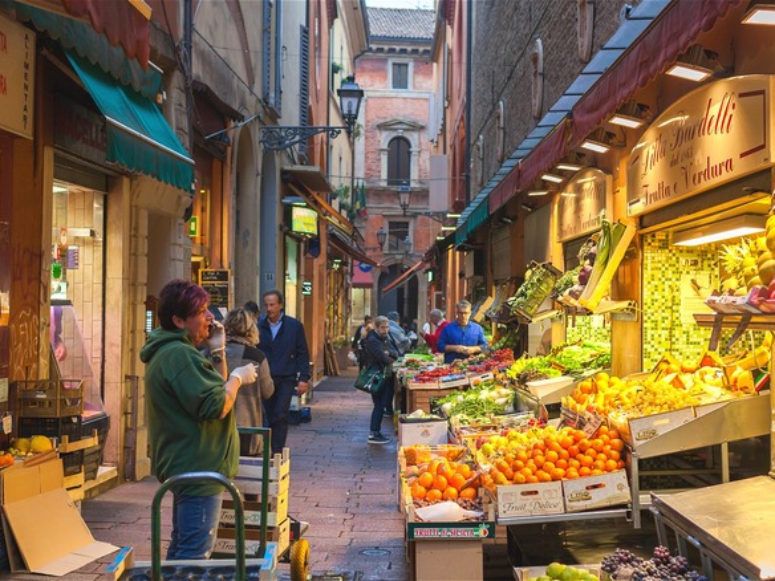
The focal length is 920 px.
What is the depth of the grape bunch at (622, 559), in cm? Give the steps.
Opposite edges: (600, 564), (643, 559)
Real span ≈ 23.7 cm
Span in pixels = sqrt((643 - 600)^2 + (564 - 559)^2) = 43 px
Distance = focal length * real span / span in pixels = 920 * 23.7 / 43 = 507.1 cm
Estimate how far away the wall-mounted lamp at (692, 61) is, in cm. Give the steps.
Opposite edges: (667, 69), (725, 69)
Real span ≈ 36.4 cm
Span in pixels = 725 - 667 = 58 px
Distance = focal length * real span / span in pixels = 920 * 36.4 / 58 = 577.4 cm
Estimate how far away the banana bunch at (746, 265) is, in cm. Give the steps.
Opposite edges: (744, 238), (743, 295)
Real span ≈ 31.4 cm
Span in pixels = sqrt((744 - 743)^2 + (295 - 238)^2) = 57 px
Distance = focal length * real span / span in pixels = 920 * 31.4 / 57 = 506.8 cm
